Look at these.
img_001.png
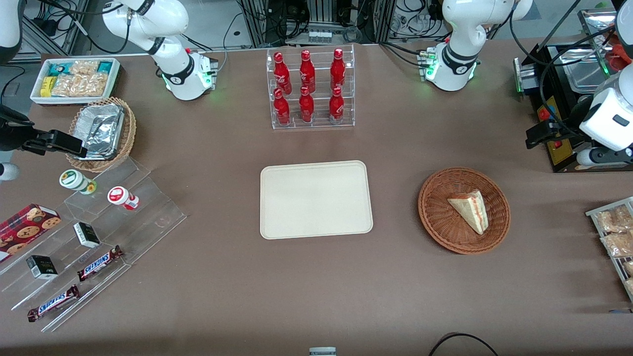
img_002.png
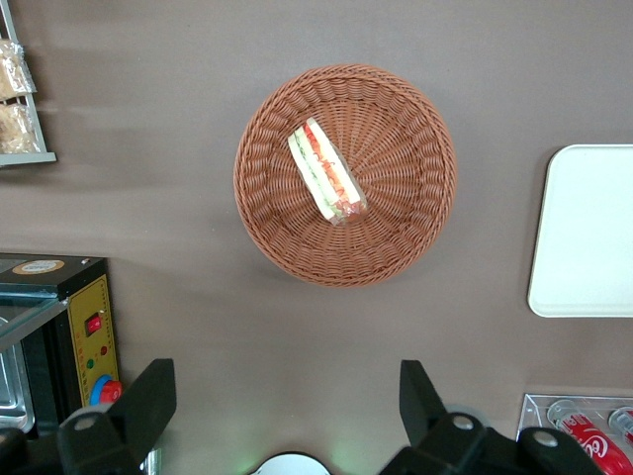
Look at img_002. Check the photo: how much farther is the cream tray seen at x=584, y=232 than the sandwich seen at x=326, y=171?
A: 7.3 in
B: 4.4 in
B
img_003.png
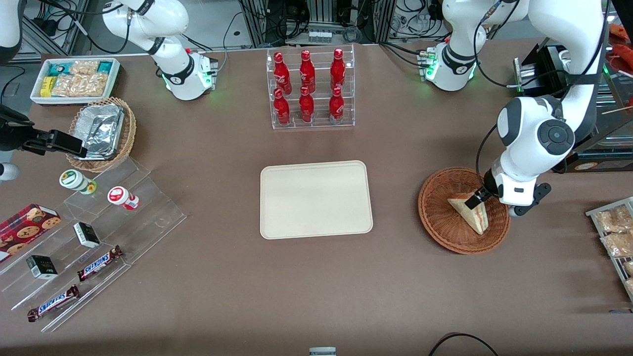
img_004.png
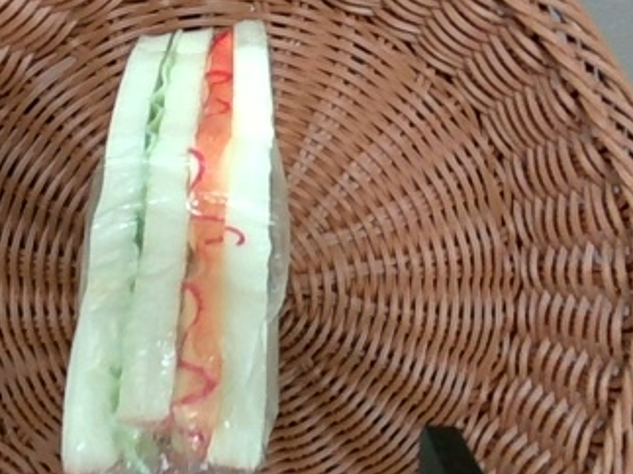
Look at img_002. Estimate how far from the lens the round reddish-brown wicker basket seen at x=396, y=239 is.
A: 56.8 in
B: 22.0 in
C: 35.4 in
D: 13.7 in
B
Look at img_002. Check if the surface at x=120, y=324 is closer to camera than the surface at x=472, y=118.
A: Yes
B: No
B
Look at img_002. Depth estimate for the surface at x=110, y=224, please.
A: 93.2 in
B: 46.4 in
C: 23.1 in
C
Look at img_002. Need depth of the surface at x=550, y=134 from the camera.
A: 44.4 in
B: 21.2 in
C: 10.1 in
B
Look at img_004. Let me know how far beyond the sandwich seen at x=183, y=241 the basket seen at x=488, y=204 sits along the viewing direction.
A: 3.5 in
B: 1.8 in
A
